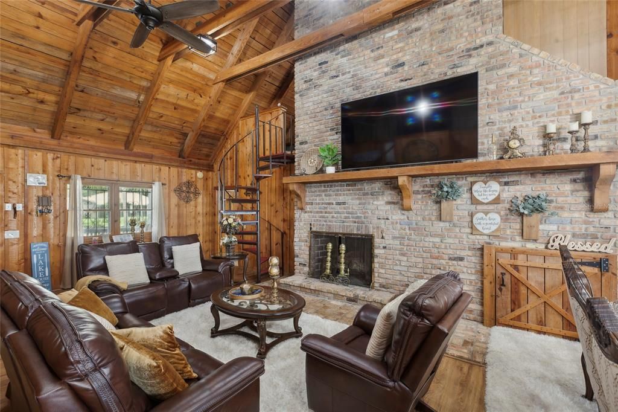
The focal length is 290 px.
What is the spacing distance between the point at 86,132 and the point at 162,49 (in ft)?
7.06

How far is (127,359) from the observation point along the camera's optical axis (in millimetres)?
1199

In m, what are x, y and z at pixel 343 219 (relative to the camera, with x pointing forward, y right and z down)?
(4.53, 0.53, 0.21)

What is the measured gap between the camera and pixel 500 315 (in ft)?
10.6

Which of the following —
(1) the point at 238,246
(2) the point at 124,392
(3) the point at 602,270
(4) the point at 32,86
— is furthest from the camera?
(1) the point at 238,246

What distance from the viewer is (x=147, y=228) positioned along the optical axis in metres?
6.47

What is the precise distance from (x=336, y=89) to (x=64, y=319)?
438 centimetres

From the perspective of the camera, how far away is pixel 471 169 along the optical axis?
3.22 m

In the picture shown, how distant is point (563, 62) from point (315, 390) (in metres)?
3.92

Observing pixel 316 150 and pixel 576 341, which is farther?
pixel 316 150

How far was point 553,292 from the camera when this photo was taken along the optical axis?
117 inches

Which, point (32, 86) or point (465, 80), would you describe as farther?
point (32, 86)

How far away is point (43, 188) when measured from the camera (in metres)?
5.05

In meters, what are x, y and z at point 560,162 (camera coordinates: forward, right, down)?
(2.79, 2.43, -0.42)

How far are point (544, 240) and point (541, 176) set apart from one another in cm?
68

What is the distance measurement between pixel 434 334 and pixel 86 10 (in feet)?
18.4

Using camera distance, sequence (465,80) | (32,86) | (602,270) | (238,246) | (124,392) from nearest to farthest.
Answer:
(124,392), (602,270), (465,80), (32,86), (238,246)

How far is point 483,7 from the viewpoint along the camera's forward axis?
3381 mm

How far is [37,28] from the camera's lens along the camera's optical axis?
407cm

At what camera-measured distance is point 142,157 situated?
634 centimetres

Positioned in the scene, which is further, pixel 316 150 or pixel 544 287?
pixel 316 150

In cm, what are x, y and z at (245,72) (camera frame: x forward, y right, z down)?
(551, -121, -255)

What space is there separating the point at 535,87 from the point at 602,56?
111 cm
